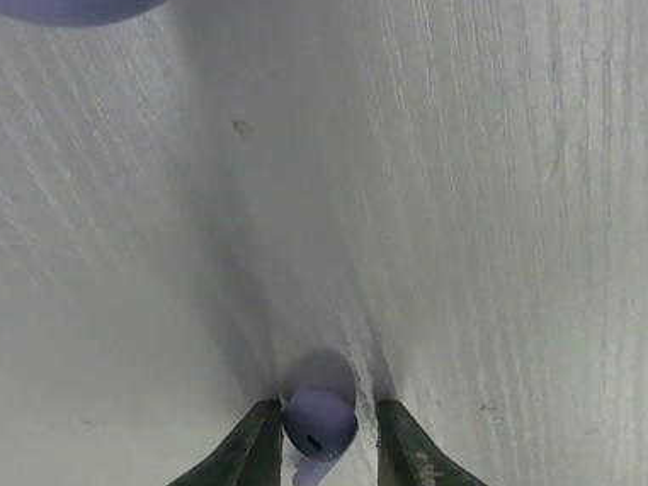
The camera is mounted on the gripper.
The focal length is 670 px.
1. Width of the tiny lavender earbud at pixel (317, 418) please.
The tiny lavender earbud at pixel (317, 418) is approximately 16 mm in width.
